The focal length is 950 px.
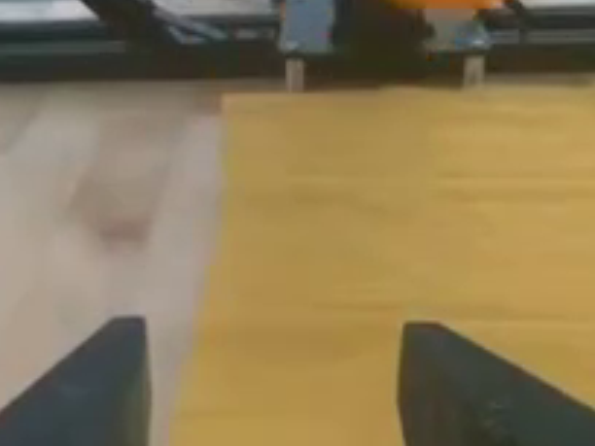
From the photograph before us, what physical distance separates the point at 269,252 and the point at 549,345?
4.81 inches

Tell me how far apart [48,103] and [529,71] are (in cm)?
29.1

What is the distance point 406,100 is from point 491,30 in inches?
3.64

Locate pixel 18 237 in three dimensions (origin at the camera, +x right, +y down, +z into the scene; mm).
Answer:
(-129, 7, 426)

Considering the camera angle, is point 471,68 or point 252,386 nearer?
point 252,386

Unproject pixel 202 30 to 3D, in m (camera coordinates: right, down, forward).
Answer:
(-0.061, -0.122, 0.598)

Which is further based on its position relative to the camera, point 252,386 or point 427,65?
point 427,65

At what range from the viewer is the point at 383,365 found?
1.129ft

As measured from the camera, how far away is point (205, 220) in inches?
17.30

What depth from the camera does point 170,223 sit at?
438 mm

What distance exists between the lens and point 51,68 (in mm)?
596

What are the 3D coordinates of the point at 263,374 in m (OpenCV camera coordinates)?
(-0.013, 0.054, 0.339)

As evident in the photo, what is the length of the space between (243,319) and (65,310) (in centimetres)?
7.3

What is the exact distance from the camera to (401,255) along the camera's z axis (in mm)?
408

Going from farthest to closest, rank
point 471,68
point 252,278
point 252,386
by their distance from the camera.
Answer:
point 471,68, point 252,278, point 252,386

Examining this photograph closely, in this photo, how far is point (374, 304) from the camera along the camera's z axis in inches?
14.84

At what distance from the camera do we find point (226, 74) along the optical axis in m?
0.594

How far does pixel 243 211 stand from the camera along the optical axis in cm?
44.3

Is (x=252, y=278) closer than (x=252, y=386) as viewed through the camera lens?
No

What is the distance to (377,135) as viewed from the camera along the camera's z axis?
0.514 metres

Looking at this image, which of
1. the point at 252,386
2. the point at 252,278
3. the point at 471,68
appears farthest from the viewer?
the point at 471,68

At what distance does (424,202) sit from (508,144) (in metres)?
0.077

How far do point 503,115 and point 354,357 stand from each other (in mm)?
232
